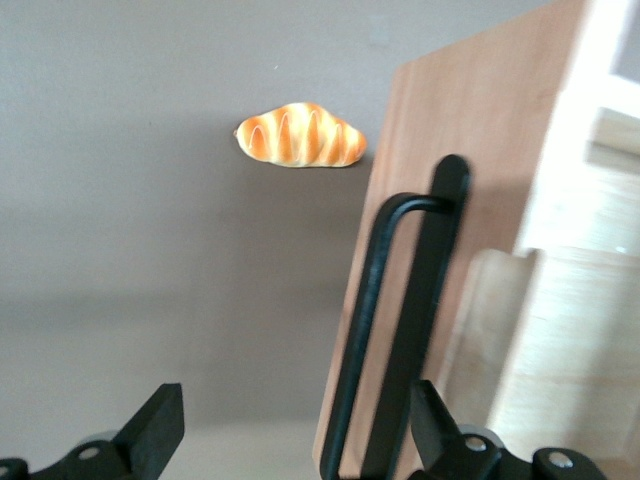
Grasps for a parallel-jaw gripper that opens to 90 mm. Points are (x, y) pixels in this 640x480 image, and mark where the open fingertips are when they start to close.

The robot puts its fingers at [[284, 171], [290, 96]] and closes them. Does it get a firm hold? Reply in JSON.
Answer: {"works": true}

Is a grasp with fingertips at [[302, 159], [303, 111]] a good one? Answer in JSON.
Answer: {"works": false, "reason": "too_narrow"}

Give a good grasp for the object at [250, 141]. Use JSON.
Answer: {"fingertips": [[302, 93], [303, 175]]}

